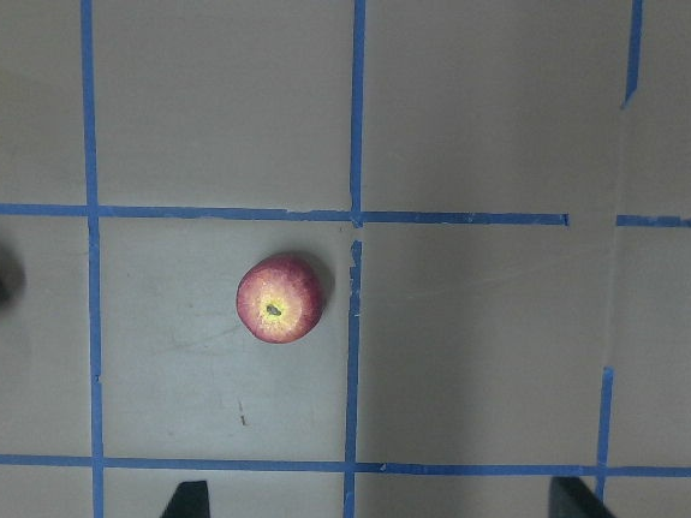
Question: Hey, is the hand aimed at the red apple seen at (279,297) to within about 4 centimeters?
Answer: No.

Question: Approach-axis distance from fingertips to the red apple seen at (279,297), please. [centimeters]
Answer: 29.5

